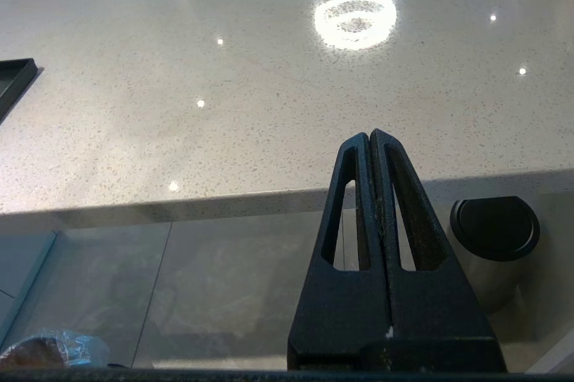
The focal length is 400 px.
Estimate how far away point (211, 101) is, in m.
0.481
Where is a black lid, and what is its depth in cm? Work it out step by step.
Location: (494, 223)
Opposite edges: (454, 233), (539, 225)
Size in pixels = √((539 - 454)² + (233 - 225)²) = 85 px
Physical size ≈ 19.5 cm
Depth = focal length × physical size / size in pixels = 400 × 19.5 / 85 = 91.8 cm
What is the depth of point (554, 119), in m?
0.415
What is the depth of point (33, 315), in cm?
117.7
